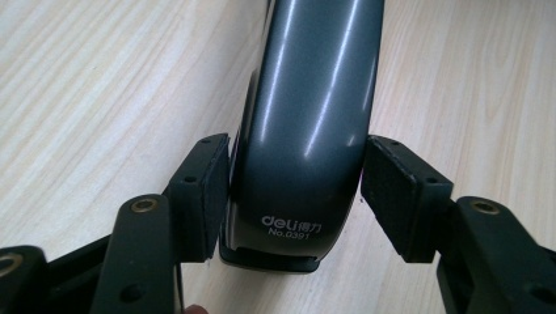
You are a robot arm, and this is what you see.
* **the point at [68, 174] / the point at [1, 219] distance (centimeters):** 3.1
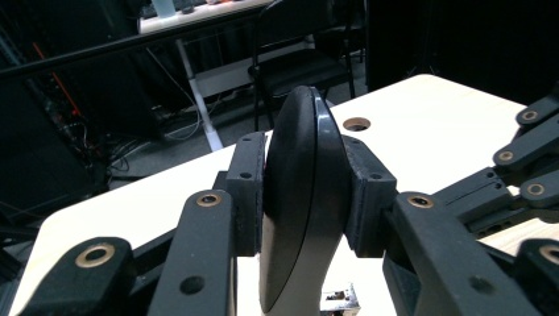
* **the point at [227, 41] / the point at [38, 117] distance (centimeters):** 120.1
